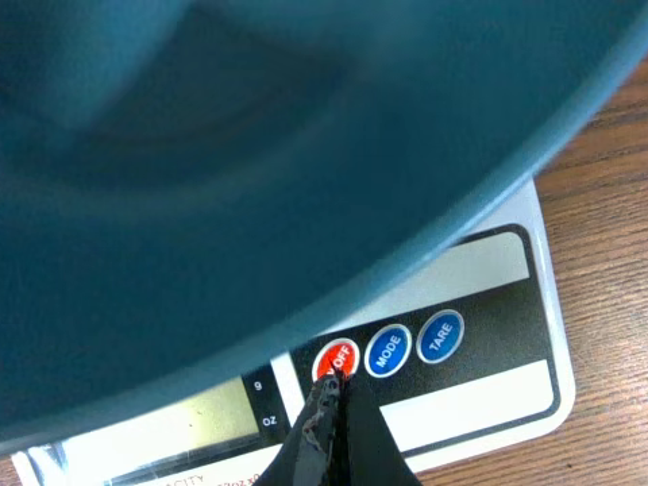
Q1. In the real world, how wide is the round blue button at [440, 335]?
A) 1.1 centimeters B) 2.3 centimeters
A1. A) 1.1 centimeters

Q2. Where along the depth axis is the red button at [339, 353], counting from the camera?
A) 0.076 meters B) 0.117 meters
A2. B) 0.117 meters

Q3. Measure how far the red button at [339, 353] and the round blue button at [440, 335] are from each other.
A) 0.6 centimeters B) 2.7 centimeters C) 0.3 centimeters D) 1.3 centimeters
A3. B) 2.7 centimeters

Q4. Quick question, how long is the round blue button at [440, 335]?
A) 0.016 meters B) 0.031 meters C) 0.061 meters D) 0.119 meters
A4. A) 0.016 meters

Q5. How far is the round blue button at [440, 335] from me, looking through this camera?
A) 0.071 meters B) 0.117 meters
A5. B) 0.117 meters

